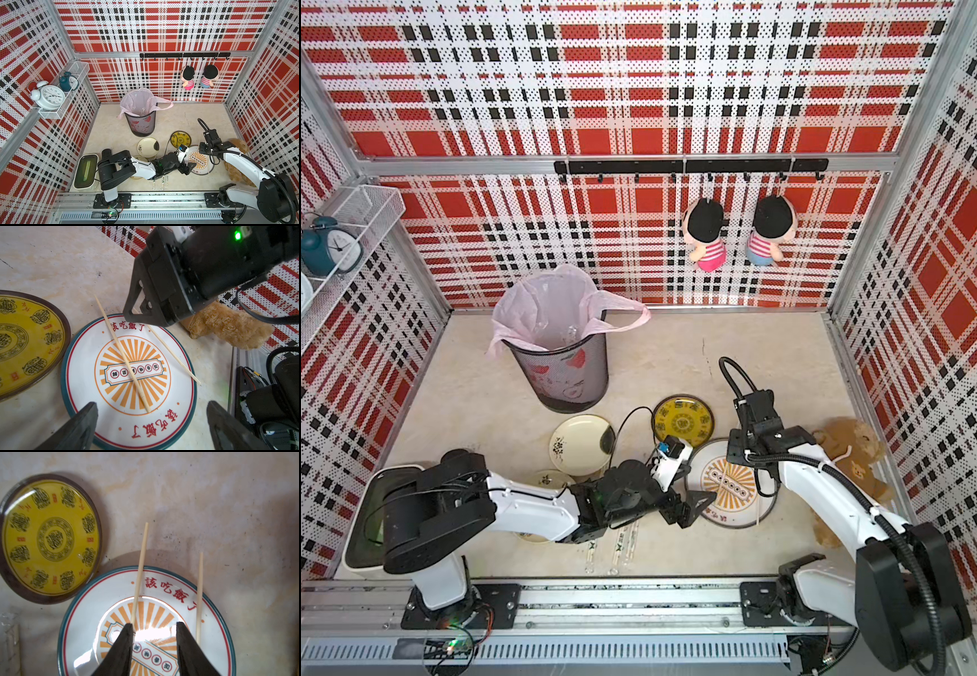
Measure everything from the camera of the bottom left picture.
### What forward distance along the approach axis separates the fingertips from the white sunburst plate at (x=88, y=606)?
Around 5.8 cm forward.

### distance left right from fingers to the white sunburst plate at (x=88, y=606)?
Just about 8.4 cm to the left.

